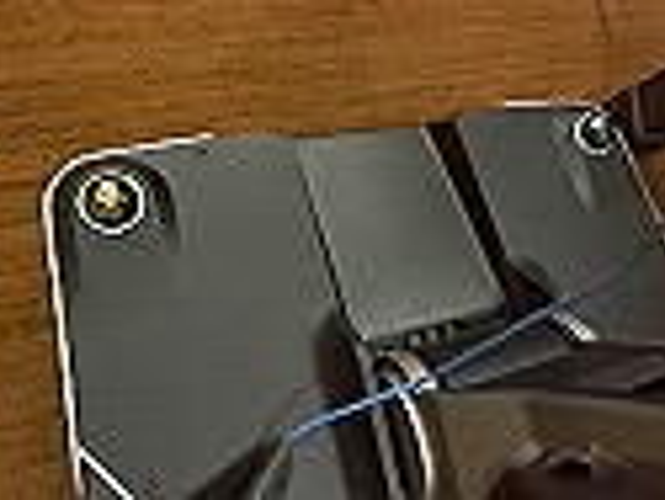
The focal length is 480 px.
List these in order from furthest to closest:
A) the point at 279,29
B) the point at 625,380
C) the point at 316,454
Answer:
the point at 279,29 > the point at 316,454 > the point at 625,380

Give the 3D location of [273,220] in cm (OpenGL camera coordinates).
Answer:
(-5.5, 2.8, -46.1)

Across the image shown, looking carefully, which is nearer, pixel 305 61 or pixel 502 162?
pixel 502 162

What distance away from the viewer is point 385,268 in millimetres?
500

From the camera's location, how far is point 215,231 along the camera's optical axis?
1.467 ft

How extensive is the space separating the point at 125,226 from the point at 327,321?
0.19 meters

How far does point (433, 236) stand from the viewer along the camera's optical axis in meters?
0.53

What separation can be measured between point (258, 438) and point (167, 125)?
1.585 feet

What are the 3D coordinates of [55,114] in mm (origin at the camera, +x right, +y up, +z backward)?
(-334, 164, -601)

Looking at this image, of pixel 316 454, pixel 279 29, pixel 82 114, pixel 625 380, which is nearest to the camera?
pixel 625 380

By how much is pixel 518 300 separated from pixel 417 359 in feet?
0.62

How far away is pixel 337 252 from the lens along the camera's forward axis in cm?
49.4

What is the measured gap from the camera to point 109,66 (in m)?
0.76

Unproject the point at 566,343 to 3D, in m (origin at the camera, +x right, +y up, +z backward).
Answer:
(0.177, -0.070, -0.356)

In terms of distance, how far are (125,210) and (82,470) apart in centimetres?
20.9

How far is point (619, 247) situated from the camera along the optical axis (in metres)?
0.55

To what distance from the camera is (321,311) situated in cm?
44.1

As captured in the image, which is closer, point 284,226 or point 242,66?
point 284,226

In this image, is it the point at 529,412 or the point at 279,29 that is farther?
the point at 279,29

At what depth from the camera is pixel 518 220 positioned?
52.5 cm

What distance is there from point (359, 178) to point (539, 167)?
0.21 metres

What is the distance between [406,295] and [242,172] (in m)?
0.20

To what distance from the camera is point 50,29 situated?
74.4 cm
